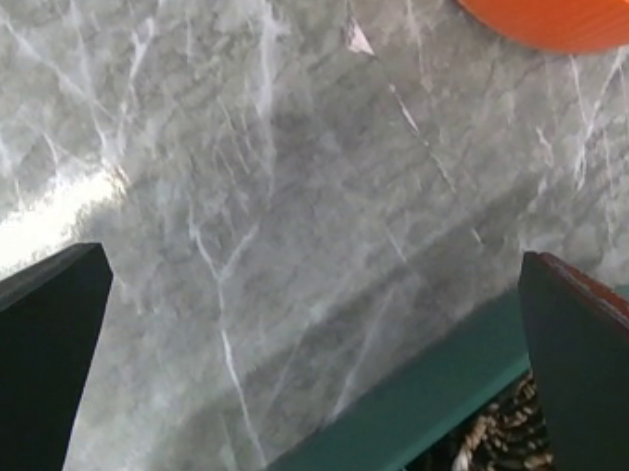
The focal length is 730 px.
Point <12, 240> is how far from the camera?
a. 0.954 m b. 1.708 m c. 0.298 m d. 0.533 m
c.
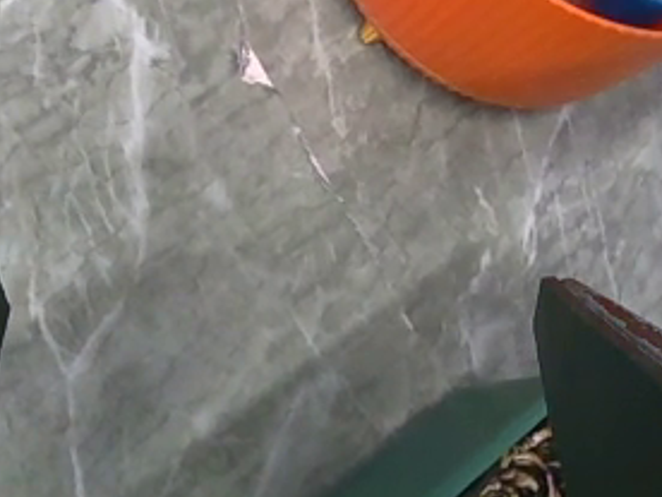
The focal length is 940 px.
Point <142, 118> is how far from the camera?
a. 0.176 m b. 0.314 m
b.
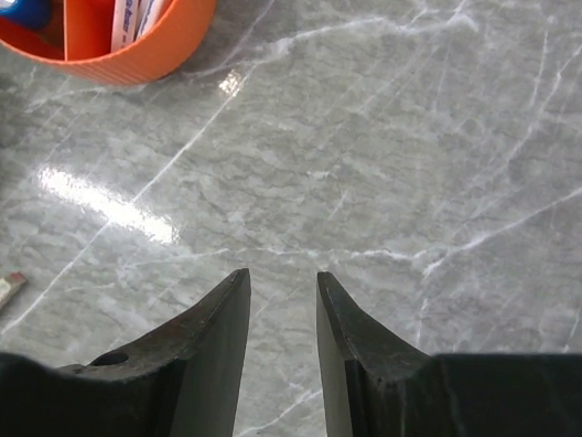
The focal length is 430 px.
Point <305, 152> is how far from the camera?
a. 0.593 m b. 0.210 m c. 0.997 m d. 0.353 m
d.
